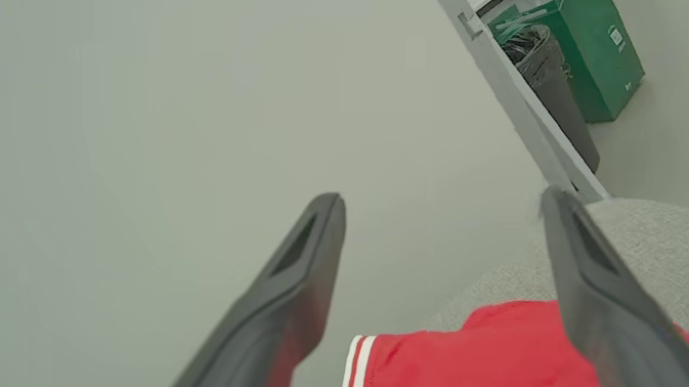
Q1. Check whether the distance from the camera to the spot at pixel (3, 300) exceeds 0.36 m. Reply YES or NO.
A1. YES

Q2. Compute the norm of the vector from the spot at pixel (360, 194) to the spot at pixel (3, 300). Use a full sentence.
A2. Taking depth into account, the spot at pixel (360, 194) and the spot at pixel (3, 300) are 0.355 m apart.

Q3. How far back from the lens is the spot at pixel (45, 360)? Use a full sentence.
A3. The range from the camera to the spot at pixel (45, 360) is 0.559 m.

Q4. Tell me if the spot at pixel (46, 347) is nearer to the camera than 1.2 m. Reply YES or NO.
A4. YES

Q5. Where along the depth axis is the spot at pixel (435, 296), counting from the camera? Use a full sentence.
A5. Along the camera's viewing axis, the spot at pixel (435, 296) is 0.607 m out.

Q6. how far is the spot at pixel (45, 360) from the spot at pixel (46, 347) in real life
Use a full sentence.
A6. The spot at pixel (45, 360) lies at a distance from the spot at pixel (46, 347) of about 0.015 m.

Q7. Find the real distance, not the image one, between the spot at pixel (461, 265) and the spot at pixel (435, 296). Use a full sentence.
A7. Measured point to point, the spot at pixel (461, 265) and the spot at pixel (435, 296) are 0.048 m apart.

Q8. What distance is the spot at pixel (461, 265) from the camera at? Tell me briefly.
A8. The spot at pixel (461, 265) sits 0.601 m from the camera.

